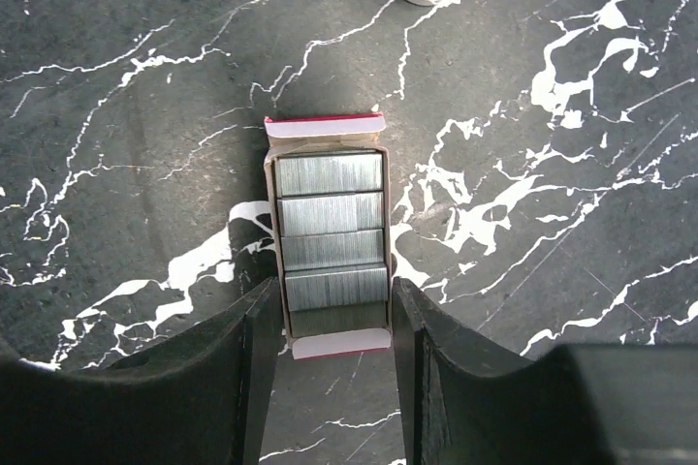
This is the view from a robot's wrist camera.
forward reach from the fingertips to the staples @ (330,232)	8mm
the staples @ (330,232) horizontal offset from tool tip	1mm to the left
